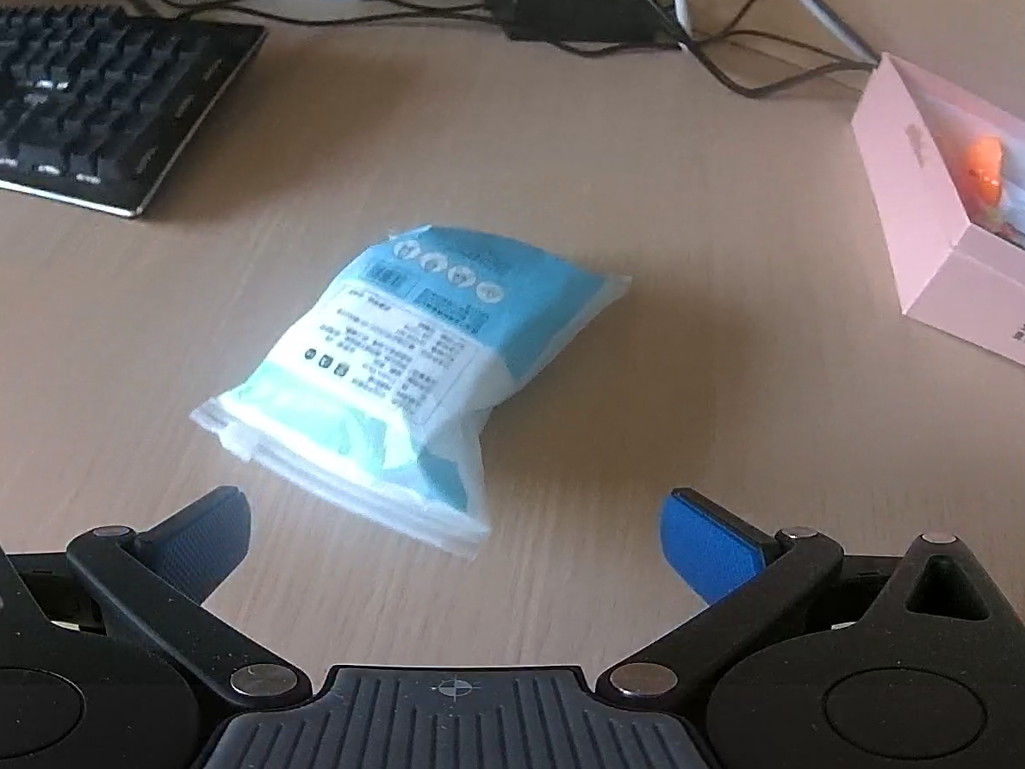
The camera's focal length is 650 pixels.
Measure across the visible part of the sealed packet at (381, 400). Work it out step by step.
True size ~ 10.3 cm
Endpoints: (325, 500), (478, 232)
Apparent size = sqrt((478 - 325)**2 + (500 - 232)**2) = 309 px
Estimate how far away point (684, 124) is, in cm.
35.3
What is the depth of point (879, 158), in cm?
33.4
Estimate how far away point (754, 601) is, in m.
0.075
